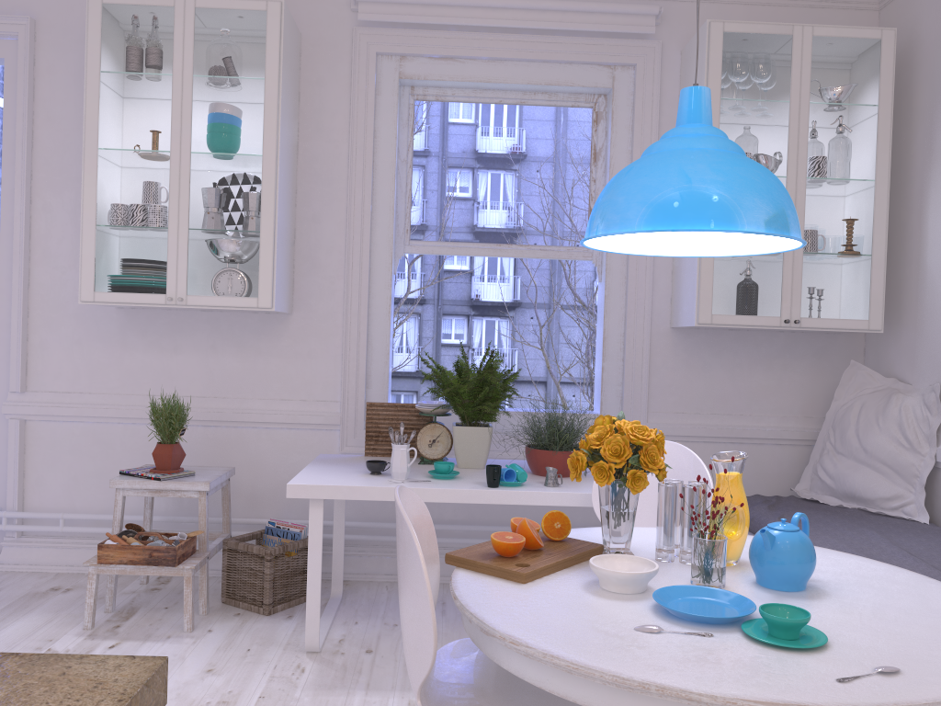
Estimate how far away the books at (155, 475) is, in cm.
339.2
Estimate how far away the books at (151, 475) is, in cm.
339.3
